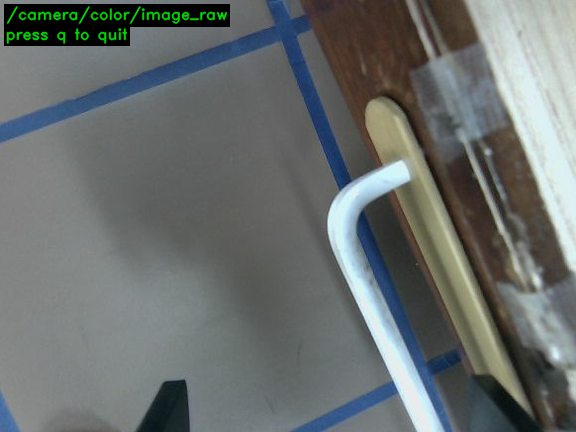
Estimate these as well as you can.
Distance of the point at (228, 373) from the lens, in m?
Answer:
0.28 m.
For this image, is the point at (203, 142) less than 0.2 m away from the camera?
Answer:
No.
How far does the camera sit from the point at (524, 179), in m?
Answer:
0.11 m.
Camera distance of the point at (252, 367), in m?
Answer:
0.29 m.
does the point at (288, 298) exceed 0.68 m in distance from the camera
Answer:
No.
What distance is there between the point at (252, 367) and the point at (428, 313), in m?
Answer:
0.12 m.
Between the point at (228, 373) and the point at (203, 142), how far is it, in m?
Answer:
0.14 m.
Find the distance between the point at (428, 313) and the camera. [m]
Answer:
0.31 m.
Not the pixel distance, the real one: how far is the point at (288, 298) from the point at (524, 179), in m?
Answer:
0.20 m.
